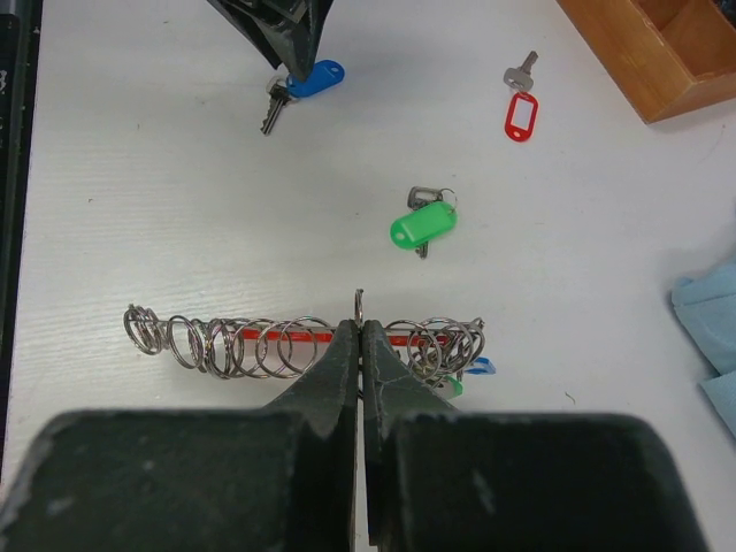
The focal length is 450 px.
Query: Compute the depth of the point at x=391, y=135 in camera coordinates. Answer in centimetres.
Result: It's about 32.0 cm away.
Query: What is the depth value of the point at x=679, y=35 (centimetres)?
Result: 40.6 cm, roughly.
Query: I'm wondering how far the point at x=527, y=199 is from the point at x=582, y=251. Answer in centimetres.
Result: Close to 5.3 cm.
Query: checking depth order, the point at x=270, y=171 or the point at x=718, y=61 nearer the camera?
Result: The point at x=270, y=171 is closer.
